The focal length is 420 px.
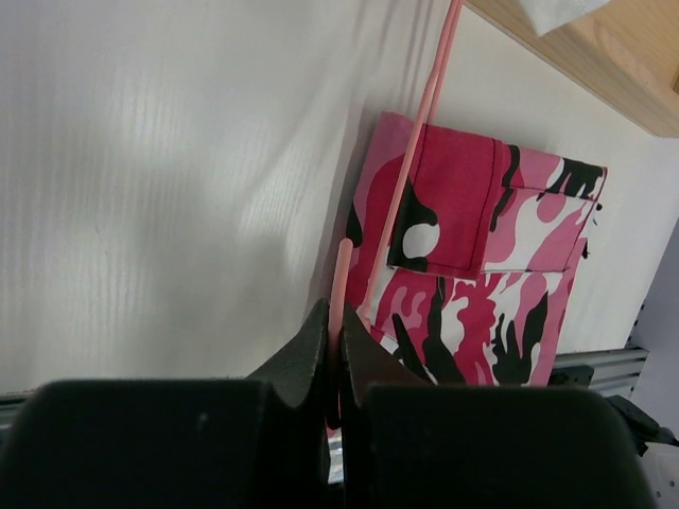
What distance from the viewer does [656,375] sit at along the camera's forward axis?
724 millimetres

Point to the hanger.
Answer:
[402,177]

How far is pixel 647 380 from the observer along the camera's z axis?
734 millimetres

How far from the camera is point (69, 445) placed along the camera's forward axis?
3.1 centimetres

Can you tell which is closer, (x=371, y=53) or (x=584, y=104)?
(x=371, y=53)

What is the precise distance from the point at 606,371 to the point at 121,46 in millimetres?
758

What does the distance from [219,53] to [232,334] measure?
0.177 m

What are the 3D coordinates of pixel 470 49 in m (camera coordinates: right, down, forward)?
(0.100, -0.160, 0.319)

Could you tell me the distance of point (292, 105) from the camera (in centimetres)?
26.0

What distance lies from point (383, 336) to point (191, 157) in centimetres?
17.3

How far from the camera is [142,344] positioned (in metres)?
0.258

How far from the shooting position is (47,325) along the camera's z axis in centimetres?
22.6

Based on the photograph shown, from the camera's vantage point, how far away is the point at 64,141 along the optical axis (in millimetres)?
206

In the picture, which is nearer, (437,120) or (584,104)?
(437,120)

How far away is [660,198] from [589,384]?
0.283m

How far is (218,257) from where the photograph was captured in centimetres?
26.6

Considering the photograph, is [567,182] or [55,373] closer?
[55,373]

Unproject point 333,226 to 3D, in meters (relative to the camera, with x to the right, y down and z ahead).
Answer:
(-0.005, -0.022, 0.304)
